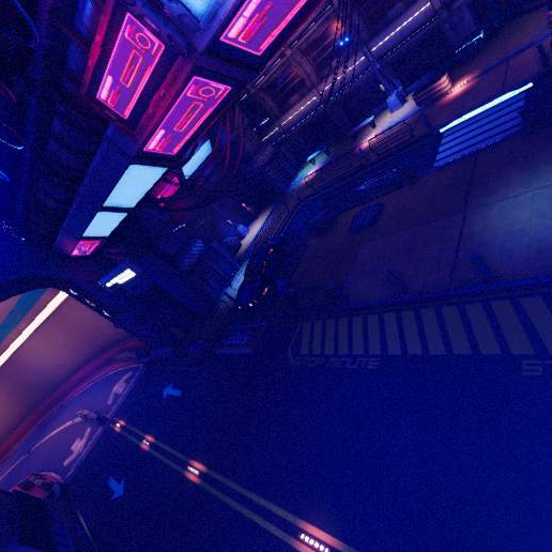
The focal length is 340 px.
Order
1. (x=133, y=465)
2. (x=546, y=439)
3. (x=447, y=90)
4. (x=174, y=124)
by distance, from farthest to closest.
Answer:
(x=447, y=90), (x=133, y=465), (x=174, y=124), (x=546, y=439)

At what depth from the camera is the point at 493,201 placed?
12.1m

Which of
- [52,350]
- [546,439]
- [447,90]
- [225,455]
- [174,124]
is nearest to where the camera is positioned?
[546,439]

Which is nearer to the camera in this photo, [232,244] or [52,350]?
[232,244]

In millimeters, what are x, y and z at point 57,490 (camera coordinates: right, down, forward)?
(-14759, 14560, 23242)

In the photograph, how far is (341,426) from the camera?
10.6 m

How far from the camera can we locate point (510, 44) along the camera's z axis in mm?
19238

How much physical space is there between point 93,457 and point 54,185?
18701mm

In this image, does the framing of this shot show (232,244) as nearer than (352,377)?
No

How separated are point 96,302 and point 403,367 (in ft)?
76.6

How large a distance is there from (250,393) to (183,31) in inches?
516

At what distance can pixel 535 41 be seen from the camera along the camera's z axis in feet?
57.3

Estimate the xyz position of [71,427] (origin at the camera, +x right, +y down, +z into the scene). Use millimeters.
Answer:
(-19316, 14390, 32675)

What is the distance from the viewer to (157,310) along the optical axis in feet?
84.0

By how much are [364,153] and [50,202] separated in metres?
18.1

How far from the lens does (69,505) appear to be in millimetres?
20917

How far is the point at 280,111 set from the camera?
31.7 metres

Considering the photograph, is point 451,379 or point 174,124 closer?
point 451,379

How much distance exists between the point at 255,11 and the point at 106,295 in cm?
2175

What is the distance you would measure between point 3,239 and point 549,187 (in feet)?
89.3

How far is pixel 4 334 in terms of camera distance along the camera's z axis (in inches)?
1454

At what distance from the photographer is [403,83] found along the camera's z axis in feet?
83.8

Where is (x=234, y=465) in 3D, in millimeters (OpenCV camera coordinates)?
(-1562, 7304, 12923)
